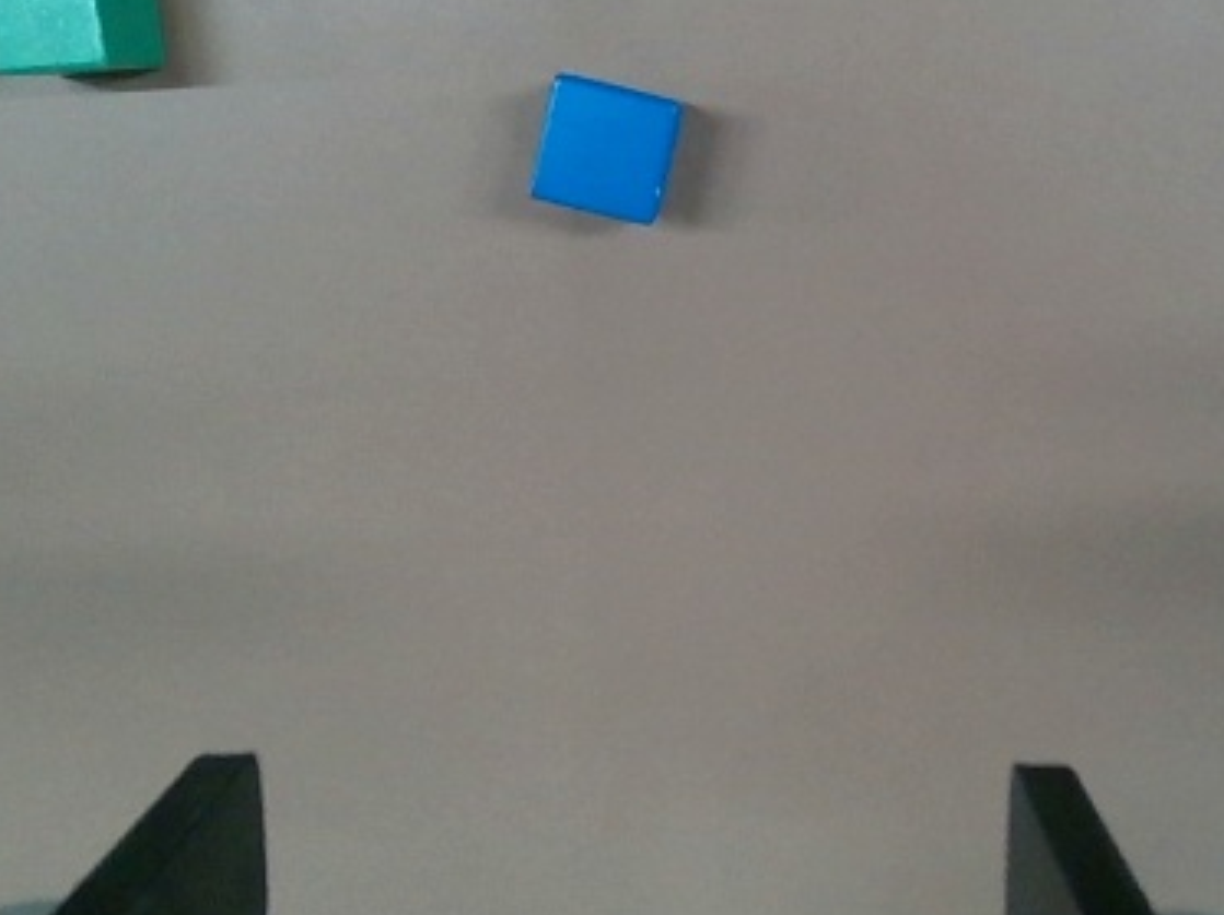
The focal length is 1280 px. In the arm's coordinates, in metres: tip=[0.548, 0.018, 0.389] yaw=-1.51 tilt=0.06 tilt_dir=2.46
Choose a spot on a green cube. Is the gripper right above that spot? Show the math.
Green cube: pixel (63, 8)
Where the gripper would land: (737, 325)
Offset right in the picture ≈ -0.256 m
Offset up in the picture ≈ 0.135 m
Picture right, in the arm's axes = (cos(yaw), sin(yaw)) = (cos(-1.51), sin(-1.51)) = (0.061, -0.998)
Picture up, in the arm's axes = (-sin(yaw), cos(yaw)) = (0.998, 0.061)
Move = offset right · picture right + offset up · picture up = -0.256 · (0.061, -0.998) + 0.135 · (0.998, 0.061) = (0.119, 0.264) m
New position = tip + move = (0.548, 0.018) + (0.119, 0.264) = (0.667, 0.282) m
Length of the move = √(0.119² + 0.264²) = 0.290 m
Lined up (within 0.02 m)? 0.290 ≥ 0.02, so no
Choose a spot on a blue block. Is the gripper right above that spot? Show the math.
Blue block: pixel (605, 155)
Where the gripper would land: (737, 325)
Offset right in the picture ≈ -0.045 m
Offset up in the picture ≈ 0.075 m
Picture right, in the arm's axes = (cos(yaw), sin(yaw)) = (cos(-1.51), sin(-1.51)) = (0.061, -0.998)
Picture up, in the arm's axes = (-sin(yaw), cos(yaw)) = (0.998, 0.061)
Move = offset right · picture right + offset up · picture up = -0.045 · (0.061, -0.998) + 0.075 · (0.998, 0.061) = (0.072, 0.049) m
New position = tip + move = (0.548, 0.018) + (0.072, 0.049) = (0.620, 0.067) m
Length of the move = √(0.072² + 0.049²) = 0.087 m
Lined up (within 0.02 m)? 0.087 ≥ 0.02, so no
